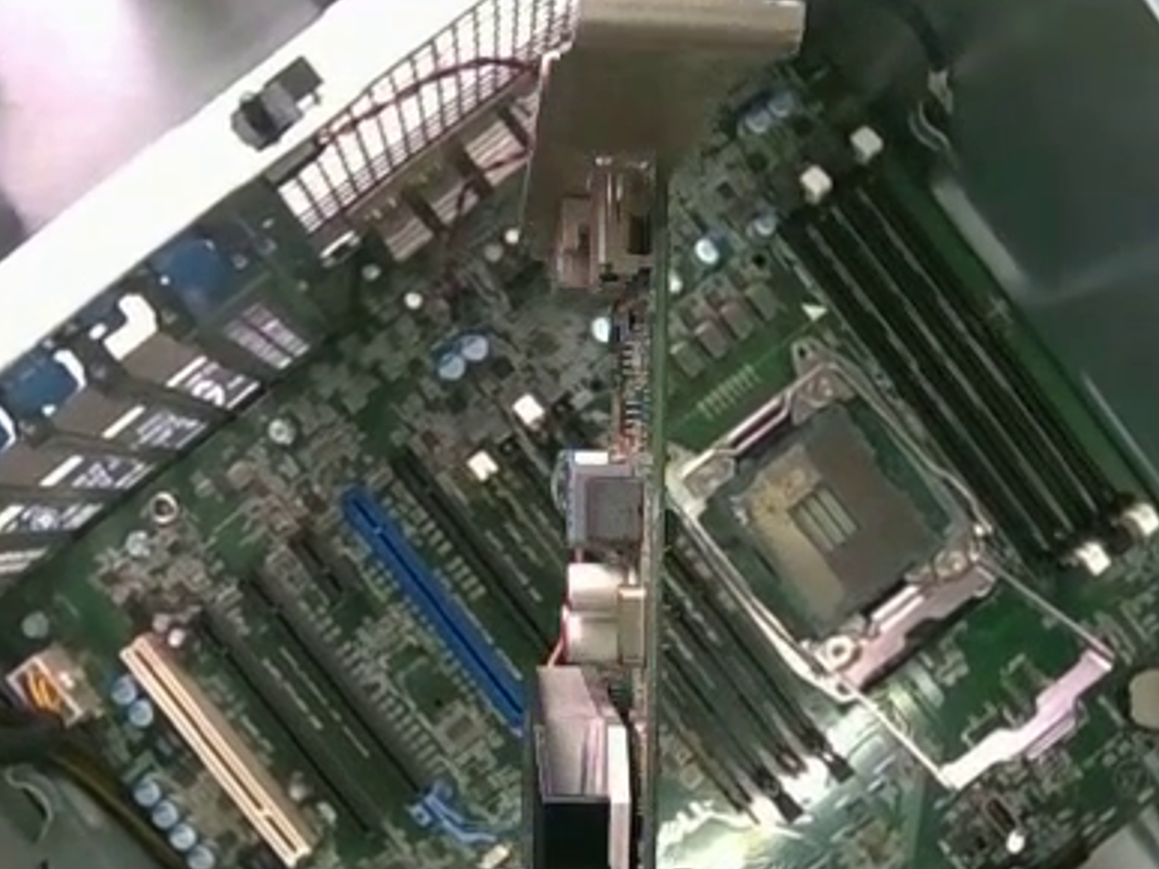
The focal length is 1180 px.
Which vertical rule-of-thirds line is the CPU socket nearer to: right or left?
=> right
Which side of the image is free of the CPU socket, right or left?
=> left
